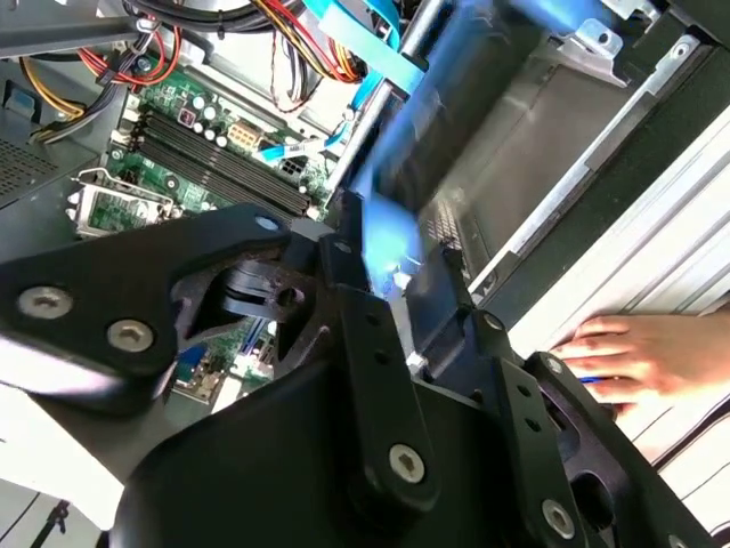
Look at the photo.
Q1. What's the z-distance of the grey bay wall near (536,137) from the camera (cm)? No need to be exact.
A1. About 27 centimeters from the camera.

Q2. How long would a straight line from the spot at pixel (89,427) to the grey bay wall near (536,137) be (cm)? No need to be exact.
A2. Roughly 27 centimeters.

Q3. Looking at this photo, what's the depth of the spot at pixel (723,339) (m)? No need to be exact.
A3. 0.39 meters.

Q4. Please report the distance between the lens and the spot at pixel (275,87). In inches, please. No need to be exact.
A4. 12 inches.

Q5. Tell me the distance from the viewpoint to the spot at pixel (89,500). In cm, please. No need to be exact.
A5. It's roughly 6 centimeters from the lens.

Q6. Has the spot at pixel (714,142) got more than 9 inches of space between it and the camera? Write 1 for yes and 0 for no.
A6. 1

